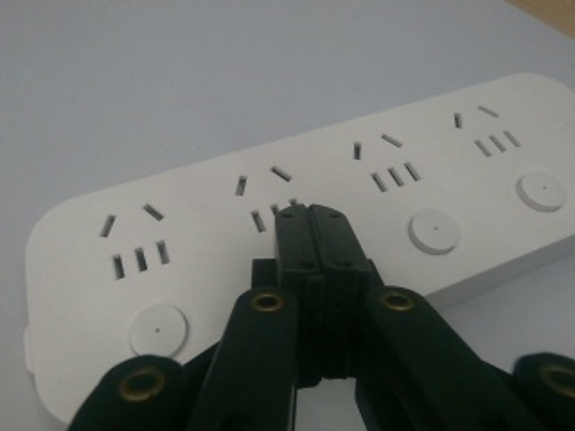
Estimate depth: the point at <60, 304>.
100 mm
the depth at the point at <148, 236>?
112 mm
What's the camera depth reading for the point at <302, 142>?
135 mm
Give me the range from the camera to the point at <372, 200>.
125 mm
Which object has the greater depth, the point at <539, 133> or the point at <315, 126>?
the point at <315, 126>
